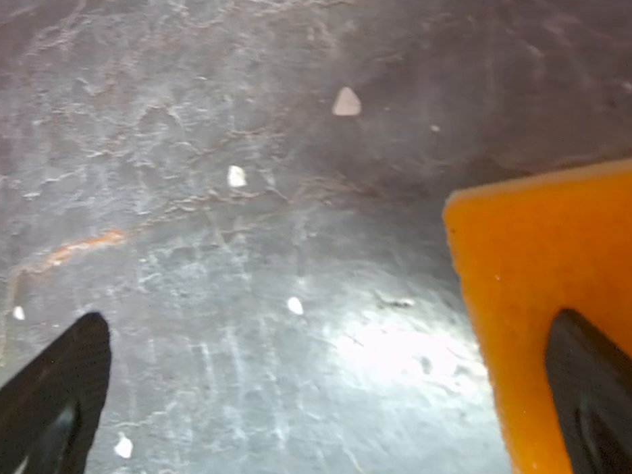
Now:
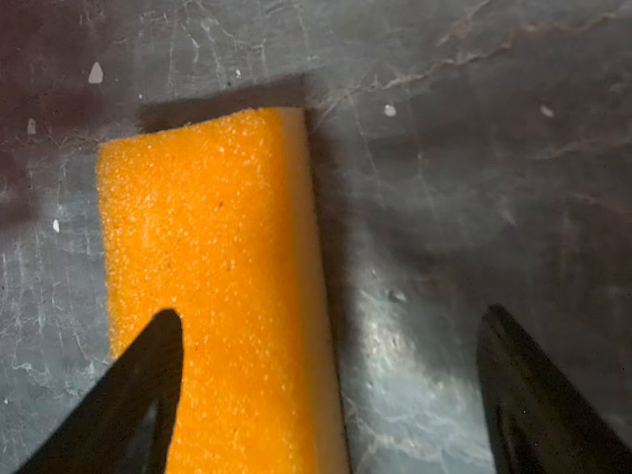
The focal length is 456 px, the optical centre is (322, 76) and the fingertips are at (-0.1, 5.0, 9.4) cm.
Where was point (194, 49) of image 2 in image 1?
[534, 59]
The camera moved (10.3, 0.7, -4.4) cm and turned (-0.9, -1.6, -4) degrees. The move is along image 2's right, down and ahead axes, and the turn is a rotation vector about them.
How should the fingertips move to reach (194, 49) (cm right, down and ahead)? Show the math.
Same point in image 1: (534, 59)
Lens distortion: small
Without the rotation = (534, 59) rotated by (0.9, 1.6, 4) degrees = (551, 67)
Parallax in x = 551 - 194 = 357 px
Pixels from centre = 551 - 322 = 229 px
Depth = (focal length * move right - pixels from centre * move ahead) / parallax = (456 * 10.3 - 229 * (-4.4)) / 357 = (4696.8 - (-1007.6)) / 357 = 5704.4 / 357 = 16.0 cm
Right of the camera = (x - centre x) * depth / focal length = (194 - 322) * 16.0 / 456 = -4.5 cm
Down from the camera = (y - centre y) * depth / focal length = (49 - 76) * 16.0 / 456 = -0.9 cm
From the fingertips = (right, down, depth) - fingertips = (-4.5, -0.9, 16.0) - (-0.1, 5.0, 9.4) = (-4.4, -5.9, 6.6) cm
Would closing now pinch that exact spot? no
